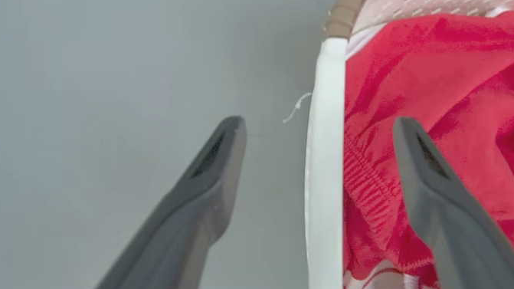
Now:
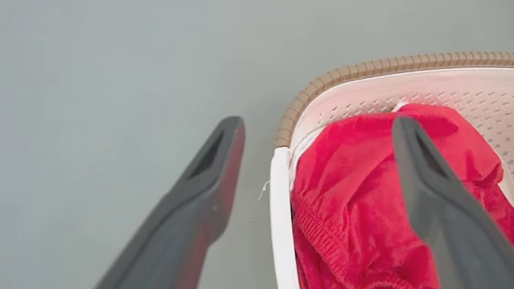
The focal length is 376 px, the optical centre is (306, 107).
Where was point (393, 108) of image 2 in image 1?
[487, 13]
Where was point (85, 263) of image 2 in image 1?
[25, 167]
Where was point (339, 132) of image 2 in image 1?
[406, 36]
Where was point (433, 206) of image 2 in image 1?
on the gripper
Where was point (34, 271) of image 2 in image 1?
out of view
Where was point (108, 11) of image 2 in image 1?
out of view
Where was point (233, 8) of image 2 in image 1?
out of view
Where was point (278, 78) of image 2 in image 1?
out of view
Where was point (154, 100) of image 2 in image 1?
out of view
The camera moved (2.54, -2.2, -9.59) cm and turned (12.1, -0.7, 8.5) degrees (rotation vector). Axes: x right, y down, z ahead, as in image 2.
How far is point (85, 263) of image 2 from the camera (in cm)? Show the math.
Match in image 1: (25, 167)
Lens distortion: too large to triangulate
Depth by eye ~ 31.0 cm
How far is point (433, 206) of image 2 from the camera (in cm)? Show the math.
Match in image 1: it moves with the camera, so can't triangulate
Depth by eye ~ 7.8 cm
